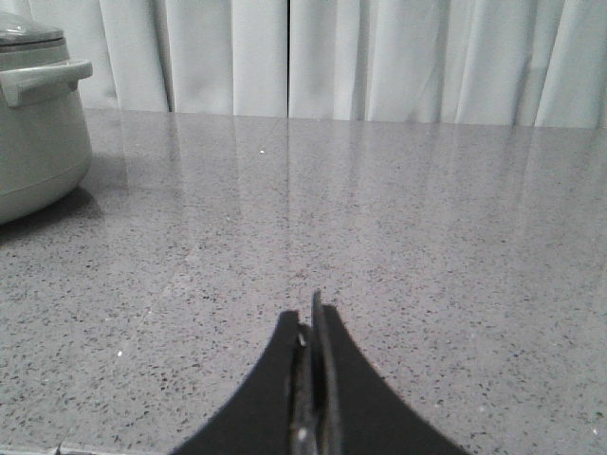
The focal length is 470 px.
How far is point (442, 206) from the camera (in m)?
0.43
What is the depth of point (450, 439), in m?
0.20
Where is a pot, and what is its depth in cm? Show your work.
Pixel: (45, 144)
Edge pixels: (45, 26), (45, 205)
Apparent size = 205 − 26 = 179 px
True size ≈ 14.2 cm
Distance = focal length × true size / apparent size = 470 × 14.2 / 179 = 37.3 cm
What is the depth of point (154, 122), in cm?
70.8
